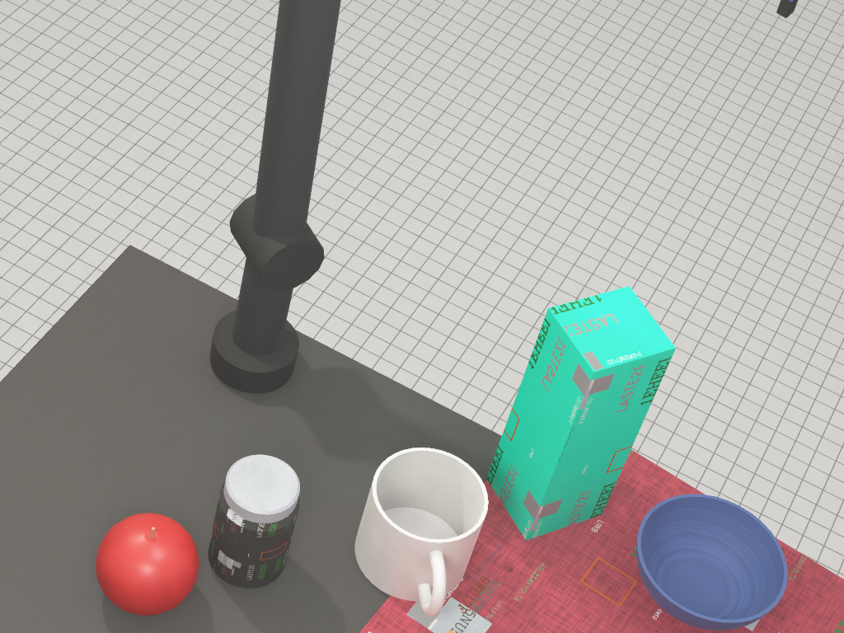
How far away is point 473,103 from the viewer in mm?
3004

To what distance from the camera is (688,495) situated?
1.54 m

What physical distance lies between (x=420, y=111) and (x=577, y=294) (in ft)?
1.38

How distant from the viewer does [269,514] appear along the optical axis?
138.1 centimetres

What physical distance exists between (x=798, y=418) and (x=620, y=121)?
2.048ft

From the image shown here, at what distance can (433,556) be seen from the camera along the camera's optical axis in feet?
4.66

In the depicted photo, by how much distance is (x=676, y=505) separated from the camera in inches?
60.51

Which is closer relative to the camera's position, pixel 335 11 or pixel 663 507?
pixel 335 11

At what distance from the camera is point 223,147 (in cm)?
282.0

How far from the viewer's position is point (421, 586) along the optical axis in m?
1.45

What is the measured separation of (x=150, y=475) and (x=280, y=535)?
153 millimetres

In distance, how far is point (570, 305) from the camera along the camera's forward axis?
1.42 metres

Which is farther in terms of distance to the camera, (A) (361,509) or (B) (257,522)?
(A) (361,509)

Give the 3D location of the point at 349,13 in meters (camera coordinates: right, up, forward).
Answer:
(-0.118, 0.494, 3.096)

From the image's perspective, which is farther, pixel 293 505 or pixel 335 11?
pixel 293 505

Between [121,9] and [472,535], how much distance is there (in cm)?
176.2

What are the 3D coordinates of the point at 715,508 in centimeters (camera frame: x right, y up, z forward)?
(23.9, -15.6, 154.5)
